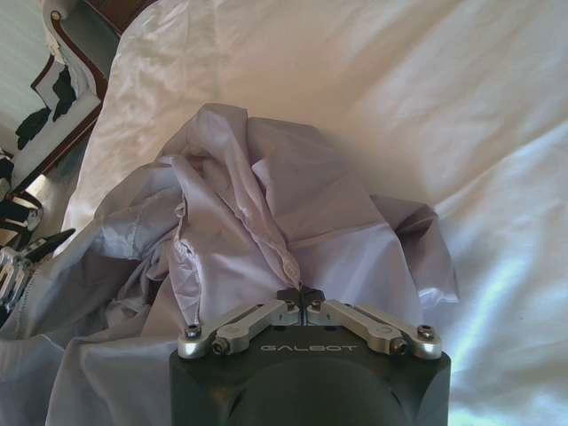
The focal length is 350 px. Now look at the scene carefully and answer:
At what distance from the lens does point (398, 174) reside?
30.4 centimetres

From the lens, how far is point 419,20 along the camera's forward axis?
14.54 inches

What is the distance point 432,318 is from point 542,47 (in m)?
0.23

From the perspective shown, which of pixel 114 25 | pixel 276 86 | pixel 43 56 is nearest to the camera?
pixel 276 86

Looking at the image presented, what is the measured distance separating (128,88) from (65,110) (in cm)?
249.1

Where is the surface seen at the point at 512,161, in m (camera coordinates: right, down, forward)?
(0.166, -0.039, 0.246)

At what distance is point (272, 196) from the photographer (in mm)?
269

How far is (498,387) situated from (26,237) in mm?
3910

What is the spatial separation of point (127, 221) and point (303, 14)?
1.339ft

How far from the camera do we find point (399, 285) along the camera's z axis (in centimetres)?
22.5

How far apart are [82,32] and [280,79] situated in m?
2.84

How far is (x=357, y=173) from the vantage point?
332mm

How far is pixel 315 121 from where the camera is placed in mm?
405

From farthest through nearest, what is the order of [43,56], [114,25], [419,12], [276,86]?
[43,56] → [114,25] → [276,86] → [419,12]

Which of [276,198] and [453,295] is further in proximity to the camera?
[276,198]

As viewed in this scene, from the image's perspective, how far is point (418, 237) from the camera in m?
0.25

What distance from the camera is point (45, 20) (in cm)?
236.9

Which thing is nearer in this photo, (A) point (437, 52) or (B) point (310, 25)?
(A) point (437, 52)

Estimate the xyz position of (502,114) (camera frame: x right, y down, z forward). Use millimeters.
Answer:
(171, -78, 265)

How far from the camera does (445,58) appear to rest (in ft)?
1.06

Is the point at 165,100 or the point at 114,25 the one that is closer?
the point at 165,100

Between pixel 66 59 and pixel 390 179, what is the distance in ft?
10.10

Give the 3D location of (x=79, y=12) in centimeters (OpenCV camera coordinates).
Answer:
(-152.7, -154.2, 262.1)
